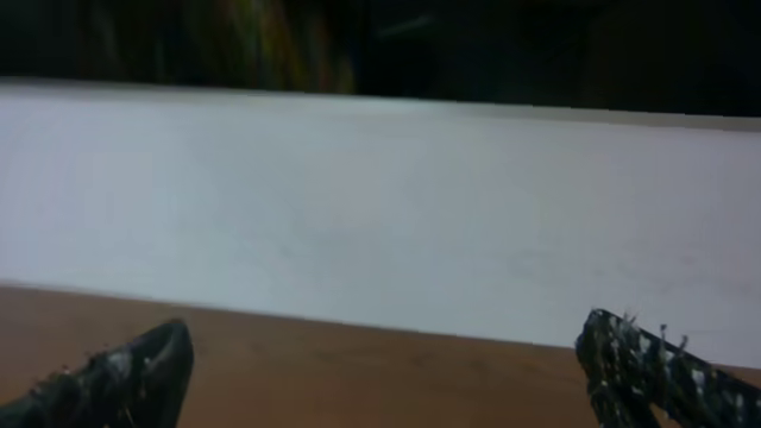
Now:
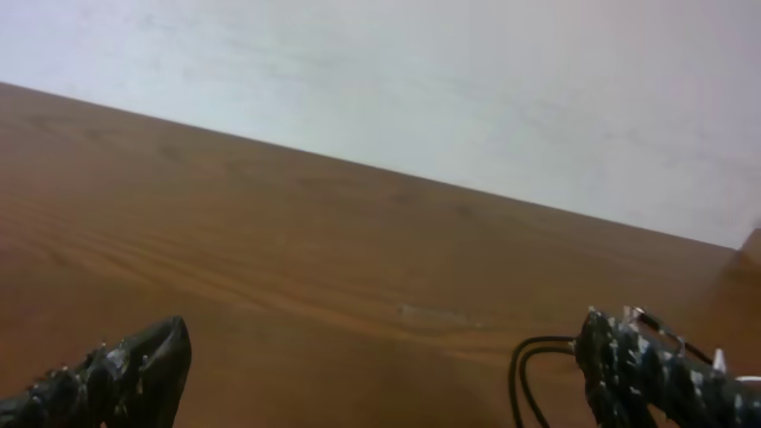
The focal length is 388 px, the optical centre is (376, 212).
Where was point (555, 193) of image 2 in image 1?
[563, 332]
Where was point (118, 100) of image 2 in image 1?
[149, 287]
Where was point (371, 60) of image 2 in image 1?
[371, 232]
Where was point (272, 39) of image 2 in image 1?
[285, 224]
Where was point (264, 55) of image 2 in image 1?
[278, 237]
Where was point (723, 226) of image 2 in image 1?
[743, 348]
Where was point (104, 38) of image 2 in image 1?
[143, 237]
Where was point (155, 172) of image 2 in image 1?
hidden
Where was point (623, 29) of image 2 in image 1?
[581, 184]
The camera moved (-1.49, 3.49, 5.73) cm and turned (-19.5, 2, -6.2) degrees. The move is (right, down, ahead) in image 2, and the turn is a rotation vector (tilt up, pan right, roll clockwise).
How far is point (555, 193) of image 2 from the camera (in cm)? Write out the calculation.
Same point in image 1: (563, 332)
Lens distortion: small
With the camera's turn undone = (563, 332) rotated by (19.5, -2, 6.2) degrees = (531, 213)
Disparity in x = 531 - 555 = -24 px
Pixels from centre = 531 - 376 = 155 px
Depth = (focal length · move right - pixels from centre · move ahead) / disparity = (388 · (-1.49) - 155 · 5.73) / (-24) = (-578.12 - 888.15) / (-24) = -1466.27 / (-24) = 61.1 cm
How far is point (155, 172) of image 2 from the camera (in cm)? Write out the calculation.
Same point in image 1: hidden, so can't triangulate
Estimated depth ≈ 47.7 cm
